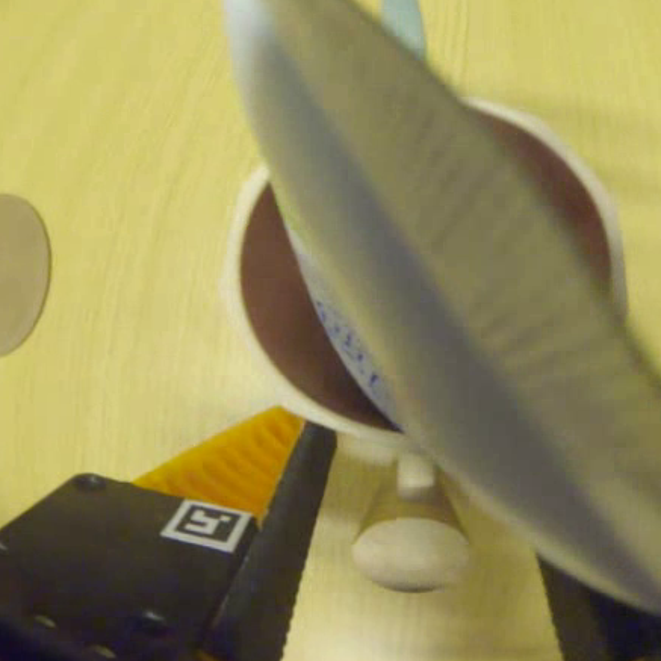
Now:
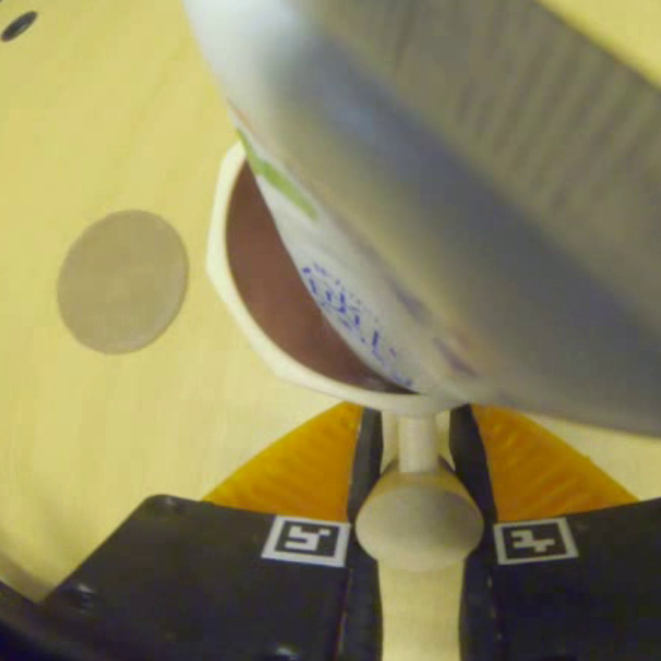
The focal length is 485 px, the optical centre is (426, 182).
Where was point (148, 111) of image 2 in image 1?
[30, 81]
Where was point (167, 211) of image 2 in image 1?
[34, 196]
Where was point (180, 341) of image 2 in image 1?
[47, 335]
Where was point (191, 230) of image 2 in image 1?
[56, 215]
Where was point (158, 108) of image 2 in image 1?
[39, 77]
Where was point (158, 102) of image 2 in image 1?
[39, 70]
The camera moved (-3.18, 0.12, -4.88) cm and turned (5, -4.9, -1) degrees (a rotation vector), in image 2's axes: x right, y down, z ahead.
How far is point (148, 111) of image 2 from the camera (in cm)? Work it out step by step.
In image 1: (30, 81)
Lens distortion: too large to triangulate
Depth by eye ≈ 29.0 cm
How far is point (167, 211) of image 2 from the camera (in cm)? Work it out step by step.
In image 1: (34, 196)
Lens distortion: too large to triangulate
Depth by eye ≈ 24.8 cm
